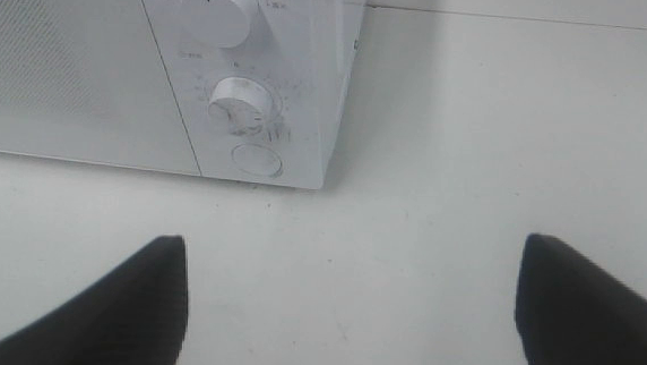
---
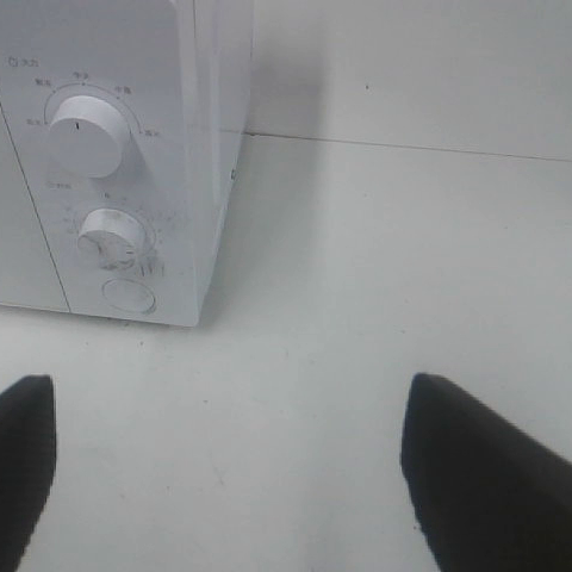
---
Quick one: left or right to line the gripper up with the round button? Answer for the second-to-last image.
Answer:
Left.
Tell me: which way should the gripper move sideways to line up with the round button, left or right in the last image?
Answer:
Left.
